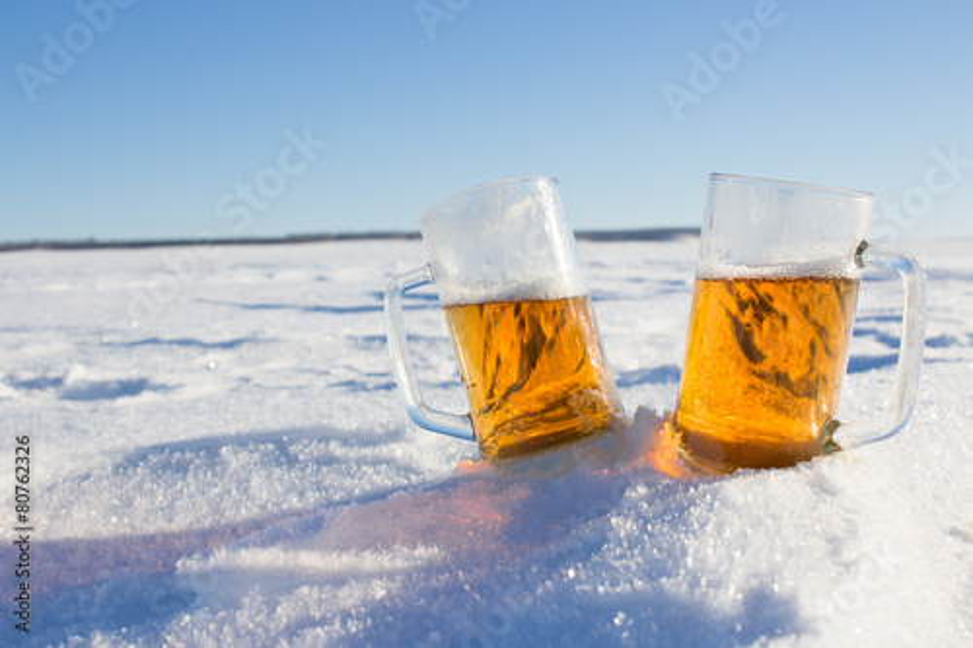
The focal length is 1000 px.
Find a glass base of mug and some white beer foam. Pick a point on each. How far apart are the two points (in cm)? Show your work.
Glass base of mug: pixel (759, 456), depth ~ 50.9 cm
White beer foam: pixel (783, 269), depth ~ 49.7 cm
Offset in the image plane ~ 9.5 cm
Depth offset = 50.9 - 49.7 = 1.2 cm
Straight-line distance = sqrt(offset in the image plane**2 + depth offset**2) = sqrt(9.5**2 + 1.2**2) = 9.6 cm
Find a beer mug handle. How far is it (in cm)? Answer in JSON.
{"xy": [905, 353], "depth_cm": 51.8}
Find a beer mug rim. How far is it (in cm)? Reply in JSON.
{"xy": [791, 183], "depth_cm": 48.9}
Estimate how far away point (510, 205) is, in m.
0.531
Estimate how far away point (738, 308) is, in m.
0.503
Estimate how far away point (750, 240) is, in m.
0.503
